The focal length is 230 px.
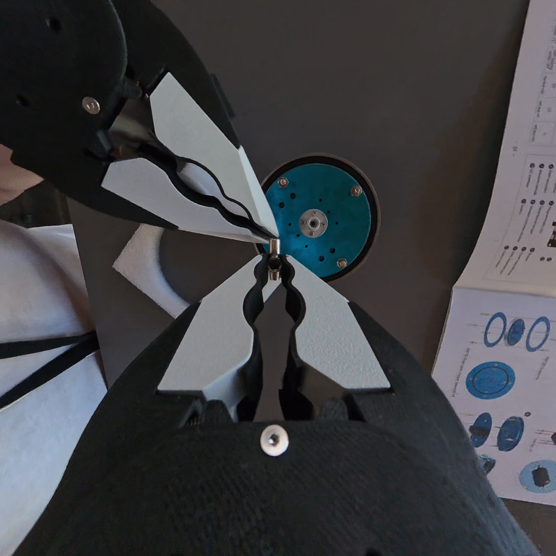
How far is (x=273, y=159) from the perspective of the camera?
18.5 cm

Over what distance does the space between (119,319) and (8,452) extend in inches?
4.68

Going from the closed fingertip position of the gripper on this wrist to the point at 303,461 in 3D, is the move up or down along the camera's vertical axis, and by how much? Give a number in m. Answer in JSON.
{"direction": "down", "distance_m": 0.050}

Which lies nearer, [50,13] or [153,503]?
[153,503]

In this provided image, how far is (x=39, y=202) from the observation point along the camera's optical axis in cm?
122.9

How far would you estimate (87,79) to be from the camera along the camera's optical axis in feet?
0.298

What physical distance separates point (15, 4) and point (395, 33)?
202 millimetres

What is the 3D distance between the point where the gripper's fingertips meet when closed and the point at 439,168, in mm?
143

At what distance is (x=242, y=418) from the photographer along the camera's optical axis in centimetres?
23.8

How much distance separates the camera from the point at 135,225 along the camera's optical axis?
20.8cm

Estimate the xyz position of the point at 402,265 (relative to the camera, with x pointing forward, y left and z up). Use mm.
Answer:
(194, -104, 10)

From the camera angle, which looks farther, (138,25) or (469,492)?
(138,25)

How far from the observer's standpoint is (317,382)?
0.221ft

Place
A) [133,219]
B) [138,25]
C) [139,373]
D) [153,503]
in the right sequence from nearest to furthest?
[153,503] → [139,373] → [138,25] → [133,219]

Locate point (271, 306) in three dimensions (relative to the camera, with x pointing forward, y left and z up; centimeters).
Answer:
(21.3, 0.6, -2.6)

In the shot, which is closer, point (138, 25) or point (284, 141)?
point (138, 25)

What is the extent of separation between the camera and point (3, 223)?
23.2 centimetres

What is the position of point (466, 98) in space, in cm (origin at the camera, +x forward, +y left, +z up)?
(16.4, -13.2, 12.6)

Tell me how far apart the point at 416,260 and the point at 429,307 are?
0.044 m

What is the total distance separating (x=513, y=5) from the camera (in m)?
0.151

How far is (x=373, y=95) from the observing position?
0.555ft

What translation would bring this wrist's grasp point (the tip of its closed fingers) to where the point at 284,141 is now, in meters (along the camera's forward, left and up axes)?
(0.028, -0.007, 0.093)

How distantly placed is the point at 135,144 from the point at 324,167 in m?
0.113

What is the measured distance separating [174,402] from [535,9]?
0.294m

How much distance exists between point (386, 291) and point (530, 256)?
0.334ft

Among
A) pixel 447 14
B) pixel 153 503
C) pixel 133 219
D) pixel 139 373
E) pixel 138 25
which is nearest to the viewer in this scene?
pixel 153 503

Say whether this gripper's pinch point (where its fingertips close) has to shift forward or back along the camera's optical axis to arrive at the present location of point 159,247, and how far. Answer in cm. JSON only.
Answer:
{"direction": "forward", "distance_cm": 5.7}
